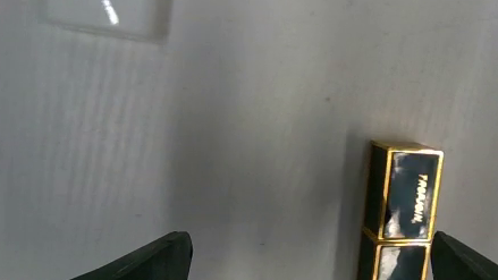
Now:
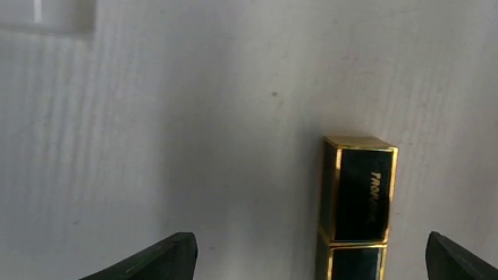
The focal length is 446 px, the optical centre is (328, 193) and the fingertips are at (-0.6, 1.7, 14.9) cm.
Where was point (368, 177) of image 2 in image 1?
[415, 178]
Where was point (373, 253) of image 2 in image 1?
[417, 251]
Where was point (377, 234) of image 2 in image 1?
[421, 232]
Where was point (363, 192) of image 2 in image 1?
[410, 192]
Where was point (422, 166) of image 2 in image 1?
[461, 171]
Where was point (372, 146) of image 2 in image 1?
[419, 150]
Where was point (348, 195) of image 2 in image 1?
[396, 195]
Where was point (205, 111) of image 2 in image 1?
[264, 115]
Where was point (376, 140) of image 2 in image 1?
[419, 145]
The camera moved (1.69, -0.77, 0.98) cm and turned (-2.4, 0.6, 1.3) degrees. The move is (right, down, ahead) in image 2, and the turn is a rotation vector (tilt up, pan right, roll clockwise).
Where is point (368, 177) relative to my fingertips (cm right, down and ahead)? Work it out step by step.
Same point in image 1: (415, 178)
Lens distortion: small
Corrected for the turn = (415, 178) rotated by (2.4, -0.6, -1.3) degrees = (410, 157)
Disparity in x = 410 - 368 = 42 px
Pixels from centre = 410 - 328 = 82 px
Depth = (focal length * move right - pixels from centre * move ahead) / disparity = (446 * 1.69 - 82 * 0.98) / 42 = (753.74 - 80.36) / 42 = 673.38 / 42 = 16.0 cm
Right of the camera = (x - centre x) * depth / focal length = (368 - 328) * 16.0 / 446 = 1.4 cm
Down from the camera = (y - centre y) * depth / focal length = (177 - 193) * 16.0 / 446 = -0.6 cm
From the fingertips = (right, down, depth) - fingertips = (1.4, -0.6, 16.0) - (-0.6, 1.7, 14.9) = (2.0, -2.3, 1.1) cm
Between the fingers? no
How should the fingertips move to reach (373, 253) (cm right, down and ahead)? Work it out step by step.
Same point in image 1: (417, 251)
Lens distortion: small
Corrected for the turn = (417, 251) rotated by (2.4, -0.6, -1.3) degrees = (413, 230)
Disparity in x = 413 - 373 = 40 px
Pixels from centre = 413 - 328 = 85 px
Depth = (focal length * move right - pixels from centre * move ahead) / disparity = (446 * 1.69 - 85 * 0.98) / 40 = (753.74 - 83.3) / 40 = 670.44 / 40 = 16.8 cm
Right of the camera = (x - centre x) * depth / focal length = (373 - 328) * 16.8 / 446 = 1.7 cm
Down from the camera = (y - centre y) * depth / focal length = (253 - 193) * 16.8 / 446 = 2.3 cm
From the fingertips = (right, down, depth) - fingertips = (1.7, 2.3, 16.8) - (-0.6, 1.7, 14.9) = (2.3, 0.6, 1.9) cm
Between the fingers? no
